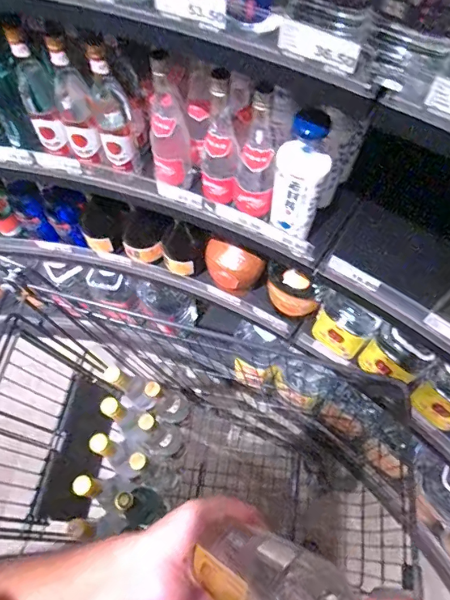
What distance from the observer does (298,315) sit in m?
1.022

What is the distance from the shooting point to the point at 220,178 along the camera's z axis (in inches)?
29.57

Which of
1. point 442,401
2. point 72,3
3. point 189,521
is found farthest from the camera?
point 442,401

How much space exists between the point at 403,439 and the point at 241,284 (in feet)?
1.724

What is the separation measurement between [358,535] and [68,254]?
91.5 centimetres

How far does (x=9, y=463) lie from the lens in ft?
2.337

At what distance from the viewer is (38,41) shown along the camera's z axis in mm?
666

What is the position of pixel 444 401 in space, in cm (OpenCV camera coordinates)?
(43.2, 20.0, 87.5)

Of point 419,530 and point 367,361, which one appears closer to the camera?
point 367,361

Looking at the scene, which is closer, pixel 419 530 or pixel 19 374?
pixel 19 374

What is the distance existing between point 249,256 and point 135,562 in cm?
67.4

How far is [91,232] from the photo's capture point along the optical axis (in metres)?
1.050

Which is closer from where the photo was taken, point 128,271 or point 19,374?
point 19,374

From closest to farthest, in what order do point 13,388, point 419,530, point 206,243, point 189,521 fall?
1. point 189,521
2. point 13,388
3. point 206,243
4. point 419,530

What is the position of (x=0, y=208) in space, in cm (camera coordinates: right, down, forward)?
(-51.7, -21.1, 102.3)

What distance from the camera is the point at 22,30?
0.645 m

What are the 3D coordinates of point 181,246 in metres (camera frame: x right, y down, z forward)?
(-0.102, -0.125, 1.026)

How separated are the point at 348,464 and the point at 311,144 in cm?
78.9

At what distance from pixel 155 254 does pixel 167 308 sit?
10.60 inches

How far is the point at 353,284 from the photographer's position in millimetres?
756

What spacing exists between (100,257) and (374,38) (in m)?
0.824

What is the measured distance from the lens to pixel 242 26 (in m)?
0.513

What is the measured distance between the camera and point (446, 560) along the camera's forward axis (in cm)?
109.5
